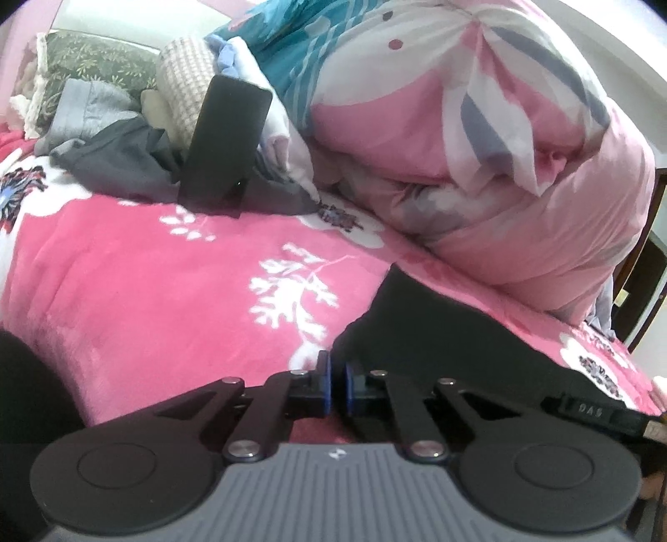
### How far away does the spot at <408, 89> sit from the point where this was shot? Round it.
It's 16 in away.

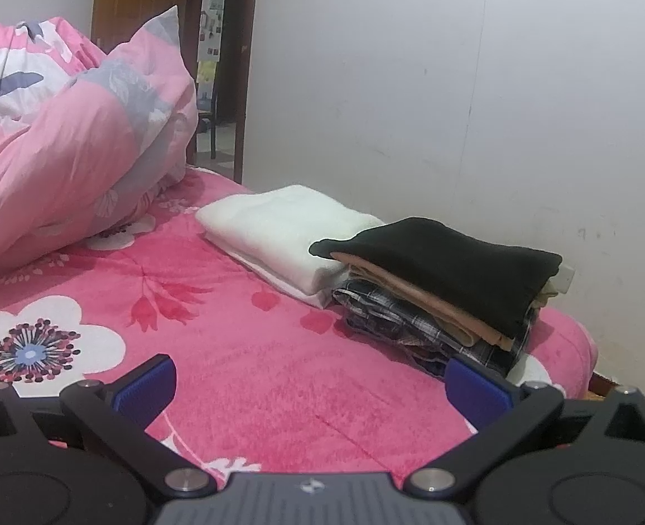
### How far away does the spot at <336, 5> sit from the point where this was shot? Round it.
It's 59 in away.

